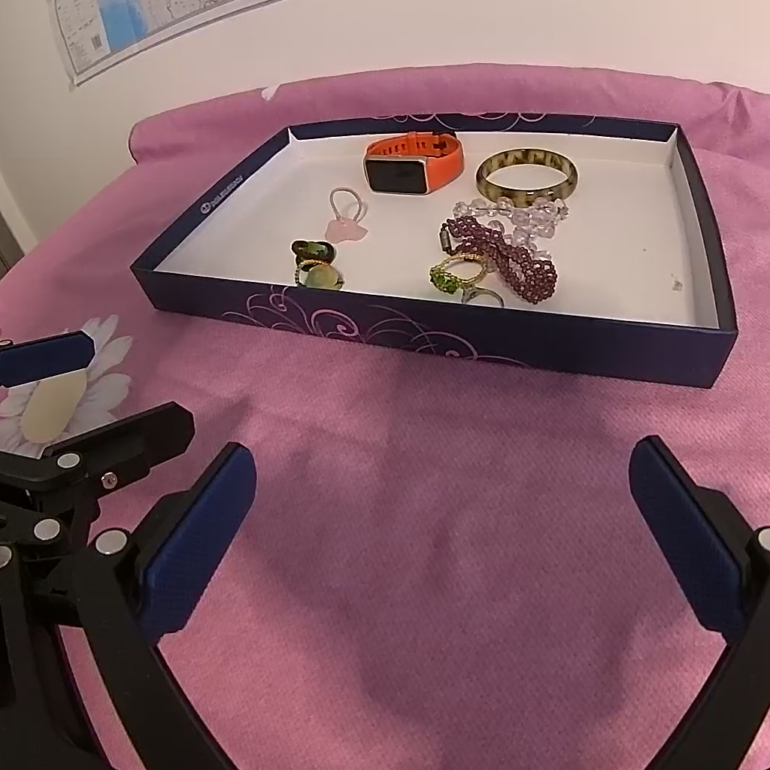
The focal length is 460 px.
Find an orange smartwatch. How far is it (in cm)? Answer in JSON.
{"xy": [406, 162], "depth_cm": 26.7}
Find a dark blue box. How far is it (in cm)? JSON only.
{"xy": [615, 344], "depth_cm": 15.2}
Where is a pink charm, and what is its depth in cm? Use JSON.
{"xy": [344, 229], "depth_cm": 26.1}
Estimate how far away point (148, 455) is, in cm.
11.2
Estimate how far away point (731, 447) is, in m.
0.135
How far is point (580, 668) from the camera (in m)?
0.096
